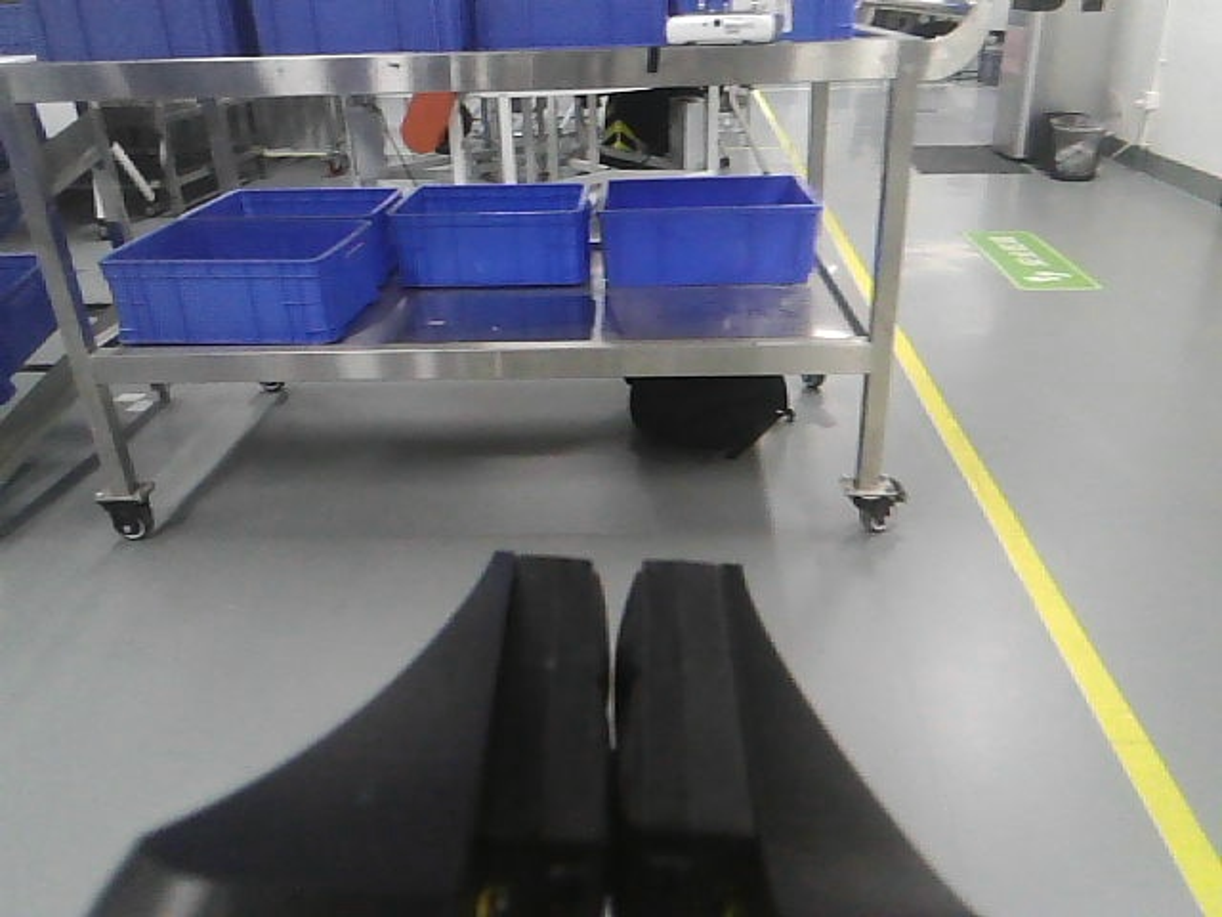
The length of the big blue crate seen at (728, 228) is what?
Roughly 1.4 ft at its longest.
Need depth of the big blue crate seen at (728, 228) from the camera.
Estimated at 6.3 ft.
